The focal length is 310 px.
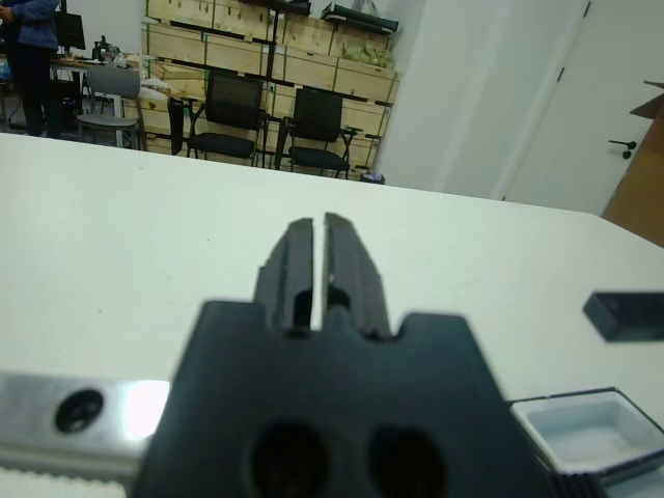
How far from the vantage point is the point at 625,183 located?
1.402m

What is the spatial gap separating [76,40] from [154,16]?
2.546 ft

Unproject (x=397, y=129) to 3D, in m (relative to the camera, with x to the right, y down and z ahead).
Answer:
(0.712, -1.069, 2.681)

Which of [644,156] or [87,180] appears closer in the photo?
[87,180]

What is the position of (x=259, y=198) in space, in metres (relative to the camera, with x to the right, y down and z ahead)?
(-0.084, -0.077, 0.449)

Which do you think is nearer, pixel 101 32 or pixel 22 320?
pixel 22 320

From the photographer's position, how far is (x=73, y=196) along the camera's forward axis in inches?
13.61

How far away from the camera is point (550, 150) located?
2.224m

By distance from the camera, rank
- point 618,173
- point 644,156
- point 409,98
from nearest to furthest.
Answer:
point 644,156 < point 618,173 < point 409,98

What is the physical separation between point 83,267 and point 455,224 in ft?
1.629

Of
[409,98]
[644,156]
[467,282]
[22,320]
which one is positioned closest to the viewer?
[22,320]

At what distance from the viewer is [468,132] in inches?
100.39

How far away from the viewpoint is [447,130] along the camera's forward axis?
2.586 meters

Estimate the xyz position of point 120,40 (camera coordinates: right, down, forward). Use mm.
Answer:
(-1776, -1906, 2727)

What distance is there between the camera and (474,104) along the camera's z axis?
2452 millimetres

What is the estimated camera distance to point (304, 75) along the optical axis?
2734 millimetres

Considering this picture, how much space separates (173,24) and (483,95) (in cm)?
262.5

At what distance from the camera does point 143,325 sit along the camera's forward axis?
203 millimetres

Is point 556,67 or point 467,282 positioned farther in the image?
point 556,67

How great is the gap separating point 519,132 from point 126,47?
350.5cm

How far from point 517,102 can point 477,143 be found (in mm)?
391

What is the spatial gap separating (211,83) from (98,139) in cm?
106.1

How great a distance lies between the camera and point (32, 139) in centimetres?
49.7
